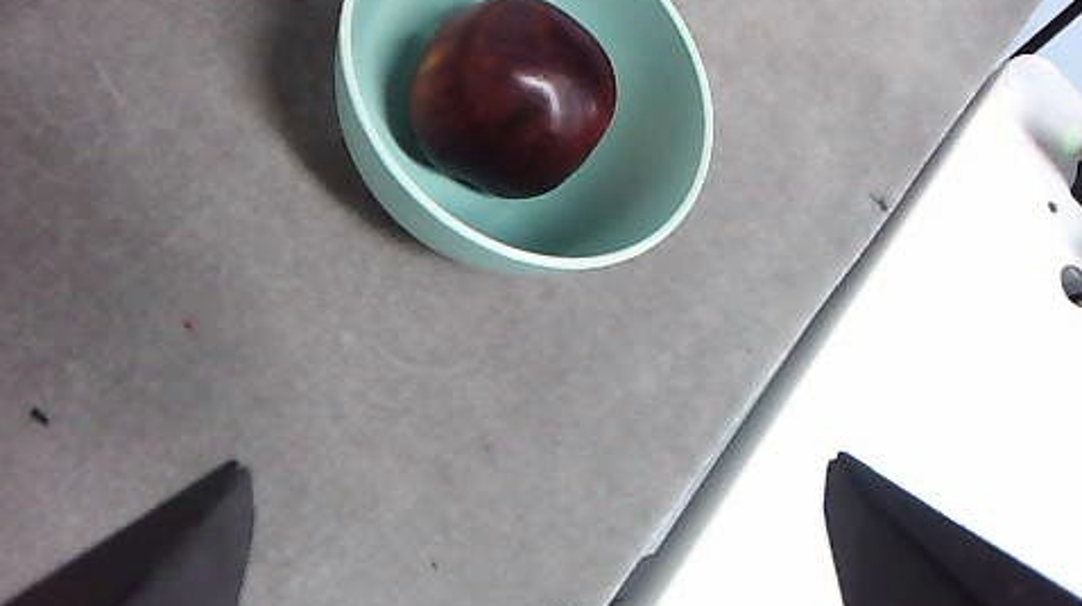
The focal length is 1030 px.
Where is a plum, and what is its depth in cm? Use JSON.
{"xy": [514, 96], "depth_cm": 29.6}
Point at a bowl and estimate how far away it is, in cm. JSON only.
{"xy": [659, 68], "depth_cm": 33.8}
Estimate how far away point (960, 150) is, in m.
0.461
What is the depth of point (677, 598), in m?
0.326
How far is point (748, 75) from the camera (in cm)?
41.7
